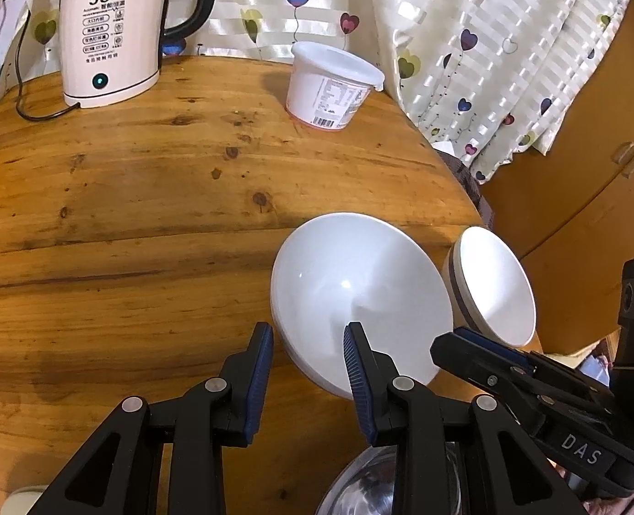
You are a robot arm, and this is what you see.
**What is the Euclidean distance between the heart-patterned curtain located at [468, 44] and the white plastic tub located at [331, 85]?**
59 centimeters

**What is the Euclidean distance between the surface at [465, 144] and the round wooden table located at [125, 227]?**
95 centimeters

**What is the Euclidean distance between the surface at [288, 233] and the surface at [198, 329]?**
10 centimeters

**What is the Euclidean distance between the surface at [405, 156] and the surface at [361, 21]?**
33 centimeters

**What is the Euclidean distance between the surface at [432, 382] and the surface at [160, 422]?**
20 centimeters

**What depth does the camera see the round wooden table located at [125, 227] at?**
Its depth is about 17 centimeters.

